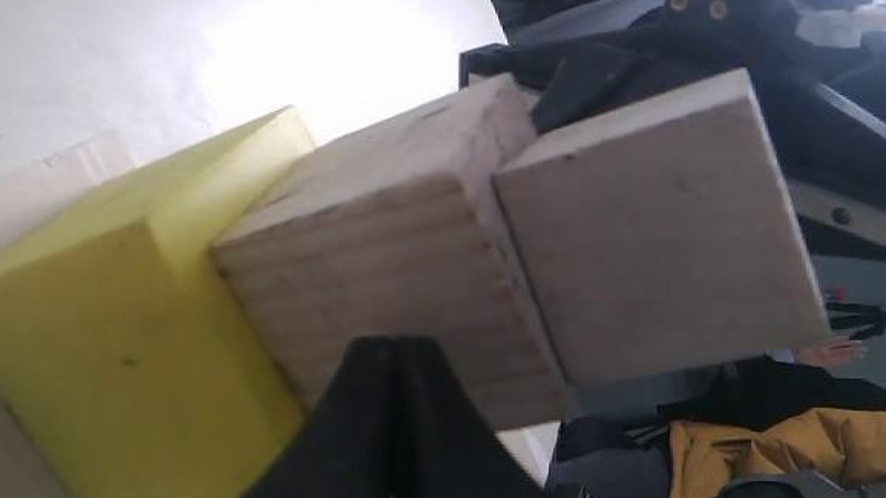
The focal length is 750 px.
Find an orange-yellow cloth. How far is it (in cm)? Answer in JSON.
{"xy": [833, 442], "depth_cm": 136.8}
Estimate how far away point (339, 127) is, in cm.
47.8
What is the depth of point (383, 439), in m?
0.089
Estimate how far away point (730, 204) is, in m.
0.107
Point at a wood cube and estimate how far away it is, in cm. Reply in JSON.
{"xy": [383, 238], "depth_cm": 11.3}
